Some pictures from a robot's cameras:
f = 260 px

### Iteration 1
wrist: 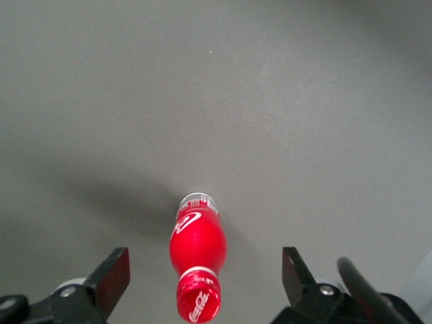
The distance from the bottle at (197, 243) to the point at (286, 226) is 19.2 centimeters.
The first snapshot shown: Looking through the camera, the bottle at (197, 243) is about 19.7 centimeters away.
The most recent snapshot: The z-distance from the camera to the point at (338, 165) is 35.1 centimeters.

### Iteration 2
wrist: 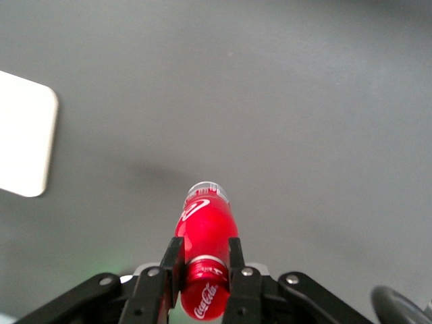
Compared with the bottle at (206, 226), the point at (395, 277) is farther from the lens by 37.0 centimeters.
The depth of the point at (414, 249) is 53.4 centimeters.
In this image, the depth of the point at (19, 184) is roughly 59.2 centimeters.

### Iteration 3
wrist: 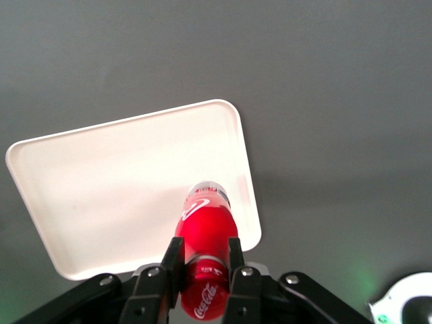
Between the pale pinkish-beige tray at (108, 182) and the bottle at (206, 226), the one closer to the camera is the bottle.
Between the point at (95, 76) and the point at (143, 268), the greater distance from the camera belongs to the point at (95, 76).
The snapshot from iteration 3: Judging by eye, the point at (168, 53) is 37.7 centimeters from the camera.
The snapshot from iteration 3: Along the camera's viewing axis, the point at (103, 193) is 43.5 centimeters out.
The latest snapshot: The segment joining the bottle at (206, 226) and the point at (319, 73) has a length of 31.9 centimeters.
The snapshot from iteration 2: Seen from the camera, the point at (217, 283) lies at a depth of 13.1 centimeters.
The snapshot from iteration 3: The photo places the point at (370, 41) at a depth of 37.5 centimeters.
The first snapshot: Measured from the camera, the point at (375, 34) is 33.3 centimeters away.
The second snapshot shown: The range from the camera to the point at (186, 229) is 17.9 centimeters.
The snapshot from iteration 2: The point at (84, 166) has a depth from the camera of 55.9 centimeters.
